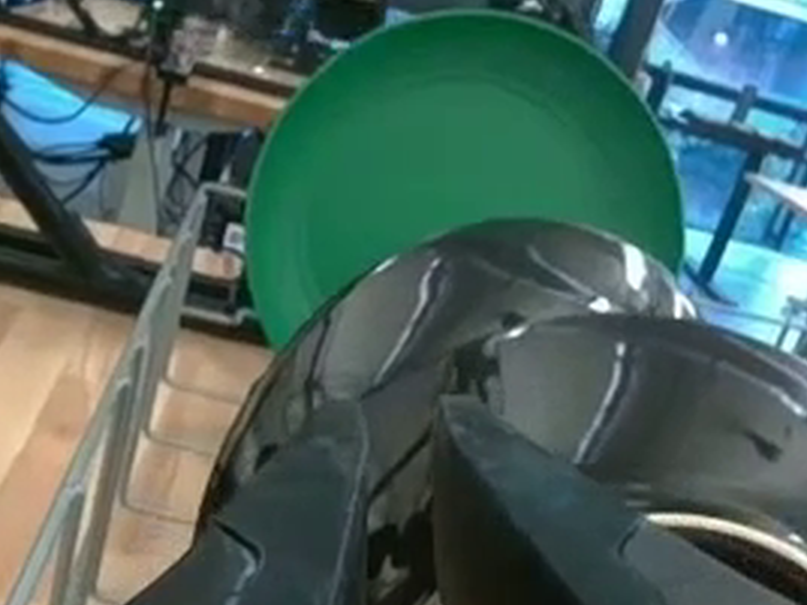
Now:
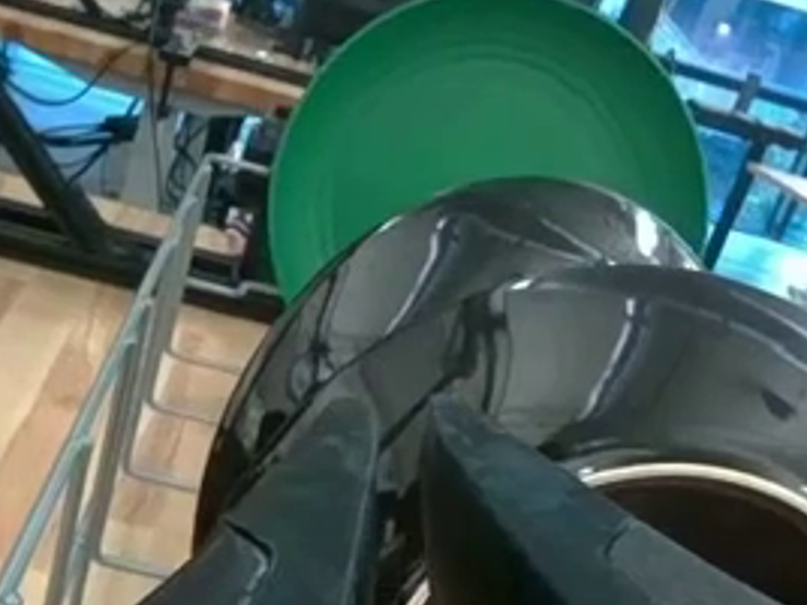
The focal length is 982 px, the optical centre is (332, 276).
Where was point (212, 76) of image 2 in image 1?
[209, 93]
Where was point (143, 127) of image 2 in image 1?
[140, 145]
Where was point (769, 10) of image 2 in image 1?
[766, 19]
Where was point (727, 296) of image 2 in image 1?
[716, 338]
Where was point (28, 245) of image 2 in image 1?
[24, 271]
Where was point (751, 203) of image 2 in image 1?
[749, 212]
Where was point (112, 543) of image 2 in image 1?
[109, 576]
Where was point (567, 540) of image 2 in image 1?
on the gripper
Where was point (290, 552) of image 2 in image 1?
on the gripper
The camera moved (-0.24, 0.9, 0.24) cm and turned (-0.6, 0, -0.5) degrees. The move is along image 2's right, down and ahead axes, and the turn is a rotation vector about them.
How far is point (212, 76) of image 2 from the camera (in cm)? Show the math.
Same point in image 1: (209, 93)
Lens distortion: small
Without the rotation = (209, 93) rotated by (0.6, 0, 0.5) degrees = (210, 81)
Parallax in y = 81 - 76 = 5 px, too small to triangulate
Estimated depth ≈ 195.5 cm
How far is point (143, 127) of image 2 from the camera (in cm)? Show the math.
Same point in image 1: (140, 145)
Lens distortion: small
Without the rotation = (140, 145) rotated by (0.6, 0, 0.5) degrees = (141, 133)
Parallax in y = 133 - 127 = 6 px, too small to triangulate
Estimated depth ≈ 205.7 cm
